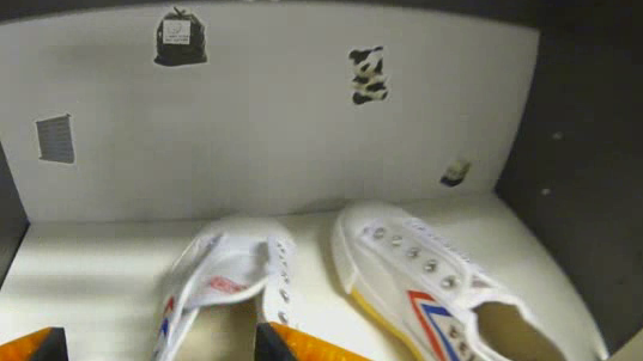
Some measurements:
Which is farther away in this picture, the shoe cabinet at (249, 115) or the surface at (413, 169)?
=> surface at (413, 169)
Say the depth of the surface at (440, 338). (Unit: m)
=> 0.207
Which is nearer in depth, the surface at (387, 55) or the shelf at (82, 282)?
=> shelf at (82, 282)
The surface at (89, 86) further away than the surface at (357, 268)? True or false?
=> False.
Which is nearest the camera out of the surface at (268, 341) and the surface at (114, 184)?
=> surface at (268, 341)
